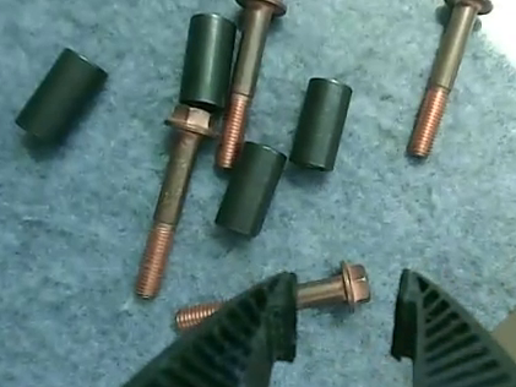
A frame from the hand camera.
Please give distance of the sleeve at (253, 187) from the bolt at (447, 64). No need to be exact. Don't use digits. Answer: Four inches
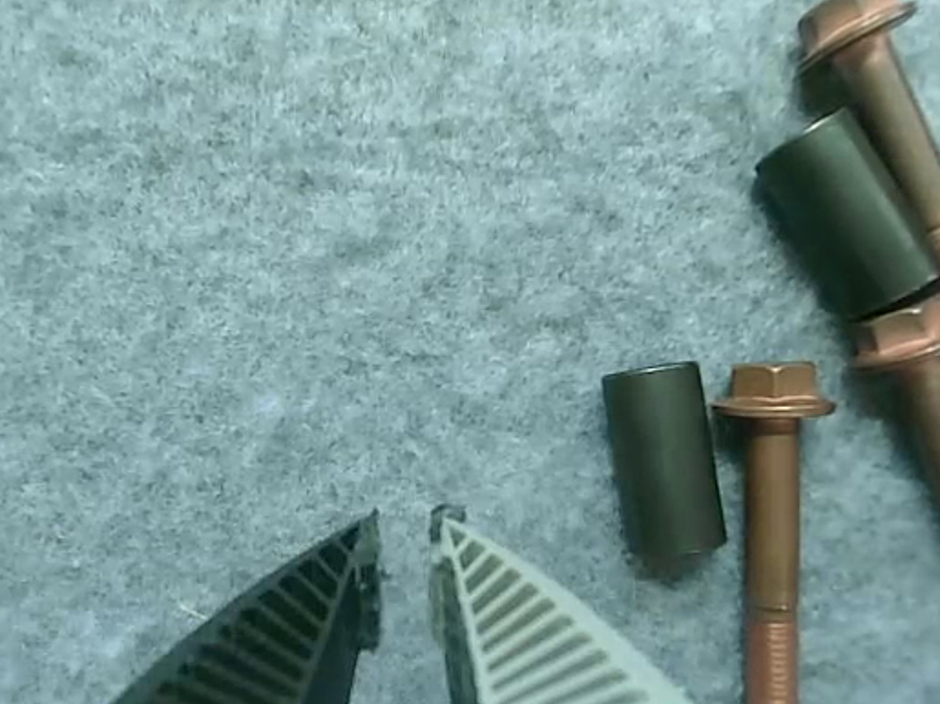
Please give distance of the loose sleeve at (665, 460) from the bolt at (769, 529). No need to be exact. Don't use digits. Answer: One inch
